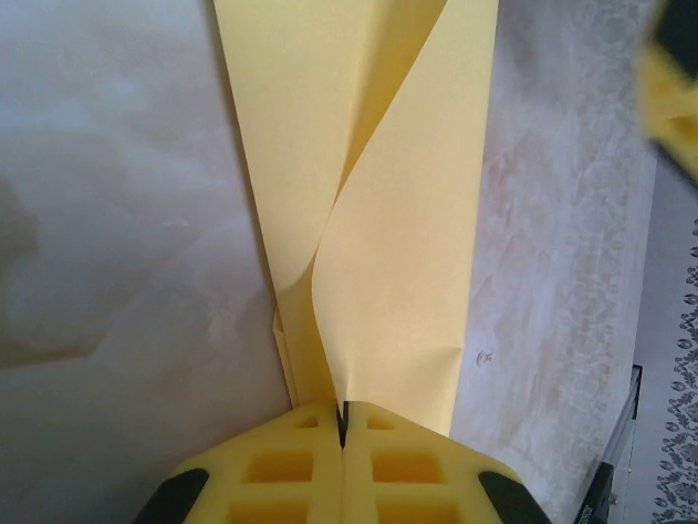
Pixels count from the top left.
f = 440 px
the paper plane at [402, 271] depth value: 102 mm
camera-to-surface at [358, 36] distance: 84 mm
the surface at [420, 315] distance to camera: 109 mm
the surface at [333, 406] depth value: 87 mm
